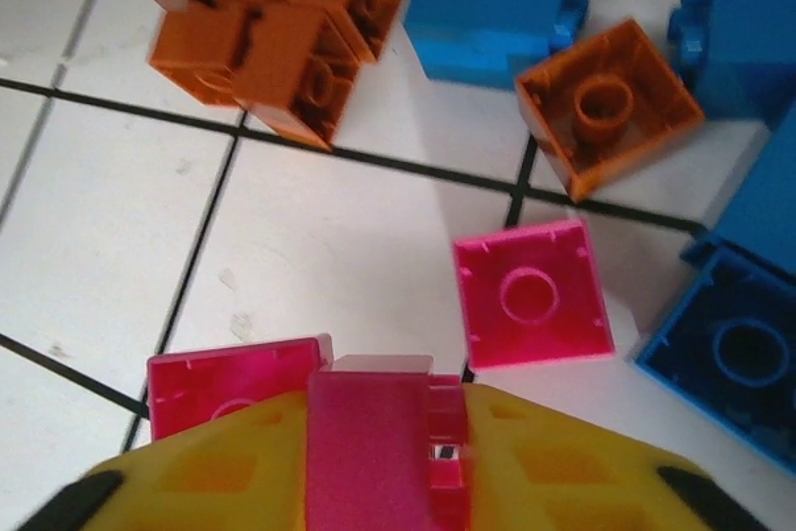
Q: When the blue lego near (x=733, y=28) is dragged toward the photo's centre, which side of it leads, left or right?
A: Left
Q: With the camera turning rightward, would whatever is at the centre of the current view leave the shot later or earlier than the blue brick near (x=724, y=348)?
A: Earlier
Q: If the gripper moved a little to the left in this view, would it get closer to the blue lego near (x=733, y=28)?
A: No
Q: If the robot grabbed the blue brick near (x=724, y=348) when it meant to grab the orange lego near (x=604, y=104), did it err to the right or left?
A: Right
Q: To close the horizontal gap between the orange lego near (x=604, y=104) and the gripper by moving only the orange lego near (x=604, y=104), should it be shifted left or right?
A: Left
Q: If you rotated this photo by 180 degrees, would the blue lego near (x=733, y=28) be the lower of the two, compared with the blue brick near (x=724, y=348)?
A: Yes
